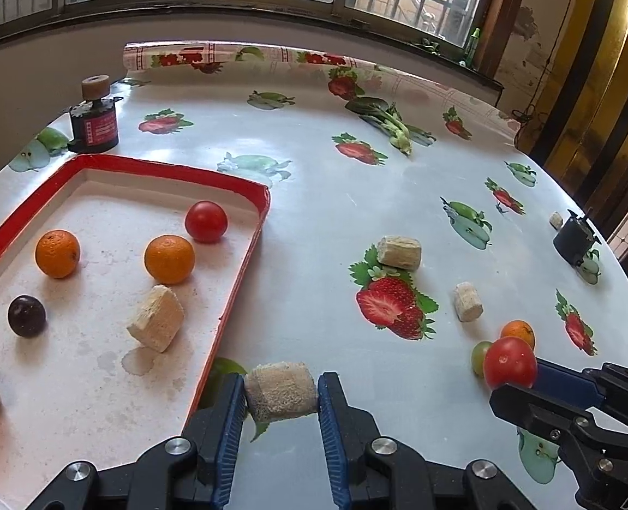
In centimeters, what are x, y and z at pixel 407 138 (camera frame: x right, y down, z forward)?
(14.6, -18.2, 48.7)

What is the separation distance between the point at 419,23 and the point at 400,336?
1.600 meters

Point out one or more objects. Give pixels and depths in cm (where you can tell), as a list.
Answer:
- black jar (96,124): 30.4 cm
- red tray (166,169): 27.7 cm
- black pot (576,242)

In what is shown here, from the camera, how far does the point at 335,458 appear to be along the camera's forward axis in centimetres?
7.7

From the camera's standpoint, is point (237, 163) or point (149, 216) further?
point (237, 163)

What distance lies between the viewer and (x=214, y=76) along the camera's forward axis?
21.43 inches

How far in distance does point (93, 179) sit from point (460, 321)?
374mm

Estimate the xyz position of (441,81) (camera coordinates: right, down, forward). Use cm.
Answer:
(56.2, -76.5, 125.1)

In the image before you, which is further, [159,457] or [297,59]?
[297,59]

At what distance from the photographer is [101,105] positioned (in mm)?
306

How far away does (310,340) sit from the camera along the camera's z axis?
0.715ft

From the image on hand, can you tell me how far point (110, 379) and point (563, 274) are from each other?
53.3 centimetres

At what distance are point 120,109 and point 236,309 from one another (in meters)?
0.409

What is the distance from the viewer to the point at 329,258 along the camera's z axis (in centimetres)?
27.8

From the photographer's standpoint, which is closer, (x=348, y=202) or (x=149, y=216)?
(x=149, y=216)

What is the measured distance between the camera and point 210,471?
0.215ft

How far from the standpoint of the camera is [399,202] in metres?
0.374

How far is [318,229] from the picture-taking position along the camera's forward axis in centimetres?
30.2
